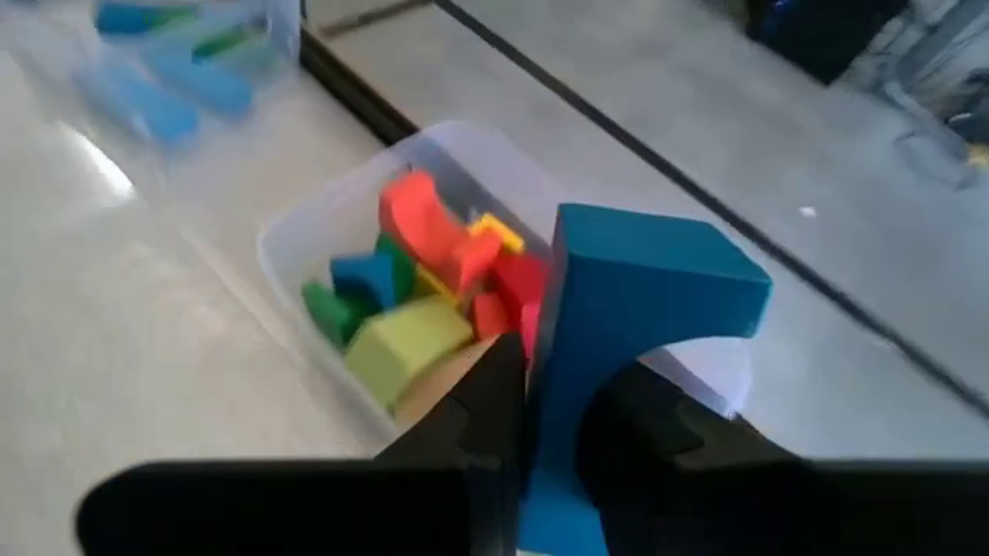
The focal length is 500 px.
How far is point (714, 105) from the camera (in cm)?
197.4
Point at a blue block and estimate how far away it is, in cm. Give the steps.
Pixel: (362, 272)
Edge pixels: (335, 284), (393, 281)
Span in pixels = √((393 - 335)² + (284 - 281)²) = 58 px
Real span ≈ 3.1 cm
Depth = focal length × real span / span in pixels = 500 × 3.1 / 58 = 26.7 cm
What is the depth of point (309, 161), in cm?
34.3
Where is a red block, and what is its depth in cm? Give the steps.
Pixel: (418, 223)
Edge pixels: (398, 241), (439, 201)
Span in pixels = √((439 - 398)² + (241 - 201)²) = 57 px
Real span ≈ 3.2 cm
Depth = focal length × real span / span in pixels = 500 × 3.2 / 57 = 28.1 cm
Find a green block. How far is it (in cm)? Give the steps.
Pixel: (407, 337)
Edge pixels: (381, 315), (427, 367)
Span in pixels = √((427 - 381)² + (367 - 315)²) = 69 px
Real span ≈ 3.2 cm
Depth = focal length × real span / span in pixels = 500 × 3.2 / 69 = 23.2 cm
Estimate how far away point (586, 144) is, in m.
1.685
